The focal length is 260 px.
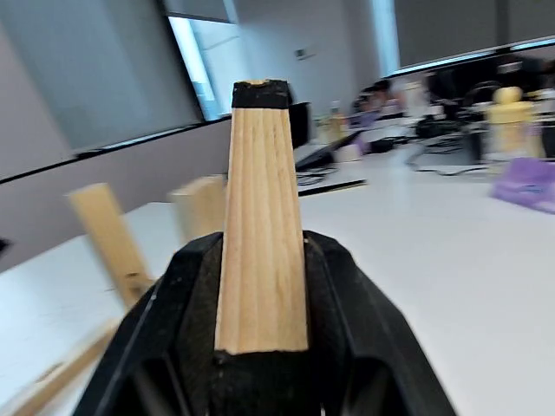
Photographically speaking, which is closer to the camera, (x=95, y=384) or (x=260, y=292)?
(x=95, y=384)

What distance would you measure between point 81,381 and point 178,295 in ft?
1.29

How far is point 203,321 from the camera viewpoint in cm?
6.6

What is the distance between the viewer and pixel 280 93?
11.6 cm

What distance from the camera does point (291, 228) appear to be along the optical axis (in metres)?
0.09

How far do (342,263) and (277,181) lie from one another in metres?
0.04

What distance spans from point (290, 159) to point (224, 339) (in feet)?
0.23

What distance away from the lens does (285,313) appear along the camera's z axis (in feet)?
0.24

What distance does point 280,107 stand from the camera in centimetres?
11.4

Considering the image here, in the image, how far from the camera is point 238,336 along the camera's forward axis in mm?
73

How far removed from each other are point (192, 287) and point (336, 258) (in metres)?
0.04

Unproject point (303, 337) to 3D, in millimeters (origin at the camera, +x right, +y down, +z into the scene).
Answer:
(8, 31, 70)

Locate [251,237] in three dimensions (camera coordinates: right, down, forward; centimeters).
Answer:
(-0.7, 0.5, 8.7)

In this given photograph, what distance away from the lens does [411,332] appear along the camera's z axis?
57mm

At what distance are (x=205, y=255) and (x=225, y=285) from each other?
1.2 centimetres

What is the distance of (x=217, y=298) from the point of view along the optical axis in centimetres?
7.6

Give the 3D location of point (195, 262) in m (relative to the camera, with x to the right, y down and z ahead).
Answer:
(-0.021, 0.010, 0.070)

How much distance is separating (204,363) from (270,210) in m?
0.05

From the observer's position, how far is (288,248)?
0.09 m

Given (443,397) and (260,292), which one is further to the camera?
(260,292)

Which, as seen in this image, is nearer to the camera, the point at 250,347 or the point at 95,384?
the point at 95,384
